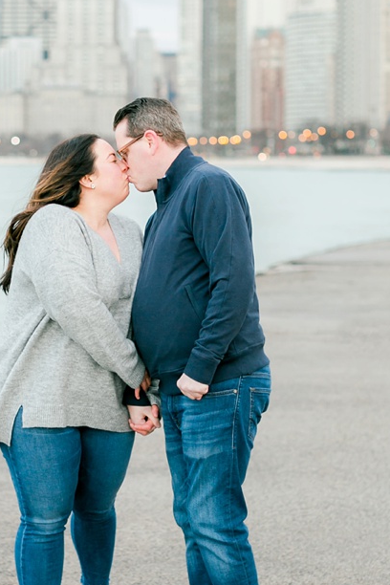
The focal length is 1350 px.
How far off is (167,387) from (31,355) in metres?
0.46

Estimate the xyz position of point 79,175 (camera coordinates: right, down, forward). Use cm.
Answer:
(-38, -38, 441)

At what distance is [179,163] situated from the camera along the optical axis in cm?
440

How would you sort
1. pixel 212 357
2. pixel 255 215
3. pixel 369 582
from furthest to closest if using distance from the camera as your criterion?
1. pixel 255 215
2. pixel 369 582
3. pixel 212 357

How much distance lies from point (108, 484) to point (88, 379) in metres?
0.40

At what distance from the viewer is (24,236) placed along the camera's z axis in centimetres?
437

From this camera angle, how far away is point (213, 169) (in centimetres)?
426

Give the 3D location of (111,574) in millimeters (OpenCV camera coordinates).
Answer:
(-361, 1214, 5832)

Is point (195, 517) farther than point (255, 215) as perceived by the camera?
No

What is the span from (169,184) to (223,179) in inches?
11.0

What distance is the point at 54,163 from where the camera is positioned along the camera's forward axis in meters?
4.46

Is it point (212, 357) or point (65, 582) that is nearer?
point (212, 357)

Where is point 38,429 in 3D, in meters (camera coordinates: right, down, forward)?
(-0.51, 0.44, 4.35)

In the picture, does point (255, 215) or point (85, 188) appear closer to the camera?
point (85, 188)

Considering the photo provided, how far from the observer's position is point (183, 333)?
14.2ft

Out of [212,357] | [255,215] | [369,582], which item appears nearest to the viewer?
[212,357]

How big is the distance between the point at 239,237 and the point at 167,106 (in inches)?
20.9

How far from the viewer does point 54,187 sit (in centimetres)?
440

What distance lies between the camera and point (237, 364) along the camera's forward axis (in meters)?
4.34

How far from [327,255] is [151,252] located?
23.8 meters

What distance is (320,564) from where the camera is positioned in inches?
233

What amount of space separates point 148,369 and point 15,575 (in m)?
1.73

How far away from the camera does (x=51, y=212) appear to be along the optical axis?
4.32 metres
